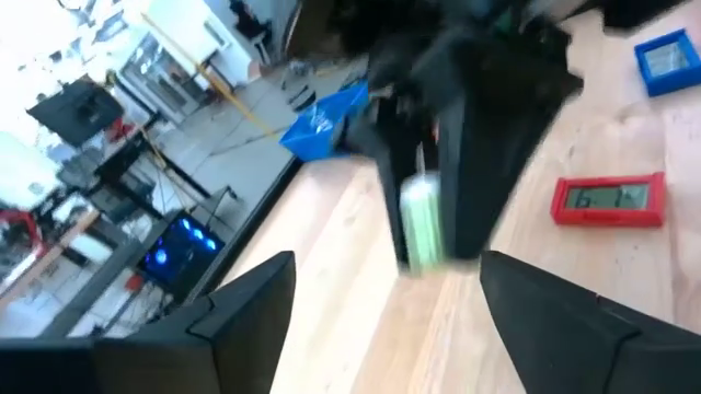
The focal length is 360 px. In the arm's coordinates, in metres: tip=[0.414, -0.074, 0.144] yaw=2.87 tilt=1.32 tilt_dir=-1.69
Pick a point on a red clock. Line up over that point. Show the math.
Red clock: at (608, 200)
Spot straight below the gripper: below the image
Gap right in the image ≈ 0.106 m
Gap up in the image ≈ 0.115 m
Image right, in the arm's axes = (cos(yaw), sin(yaw)) = (cos(2.87), sin(2.87)) = (-0.963, 0.268)
Image up, in the arm's axes = (-sin(yaw), cos(yaw)) = (-0.268, -0.963)
Move = gap right × image right + gap up × image up = 0.106 × (-0.963, 0.268) + 0.115 × (-0.268, -0.963) = (-0.133, -0.082) m
New position = tip + move = (0.414, -0.074) + (-0.133, -0.082) = (0.281, -0.156) m
Length of the move = √((-0.133)² + (-0.082)²) = 0.156 m
Lined up before the move (within 0.02 m)? 0.156 ≥ 0.02, so no
